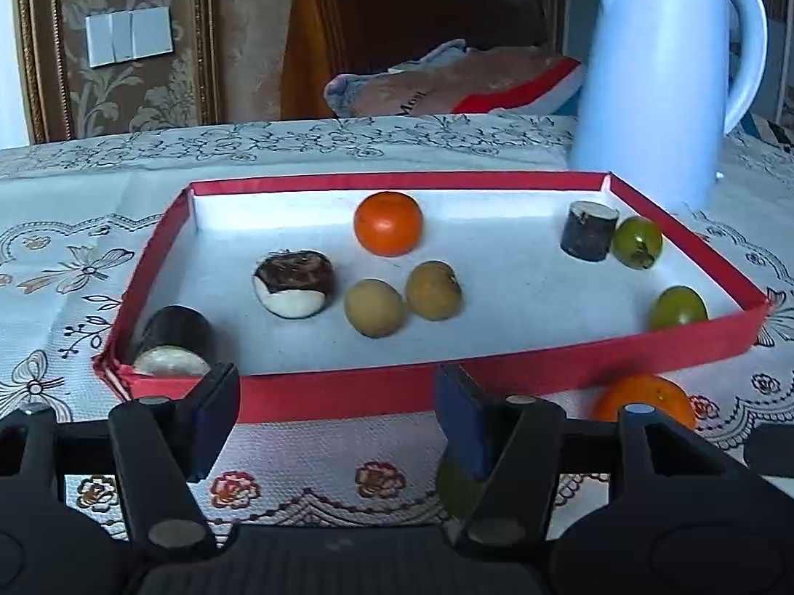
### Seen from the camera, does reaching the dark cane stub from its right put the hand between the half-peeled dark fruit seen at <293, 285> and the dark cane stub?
no

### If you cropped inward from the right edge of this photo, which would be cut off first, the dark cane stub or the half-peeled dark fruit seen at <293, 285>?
the dark cane stub

